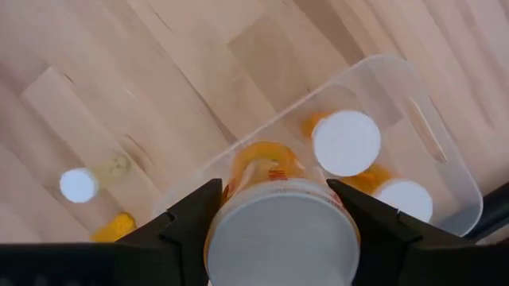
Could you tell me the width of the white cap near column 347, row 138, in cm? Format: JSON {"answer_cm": 4.5}
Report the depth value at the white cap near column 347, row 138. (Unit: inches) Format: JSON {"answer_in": 6.8}
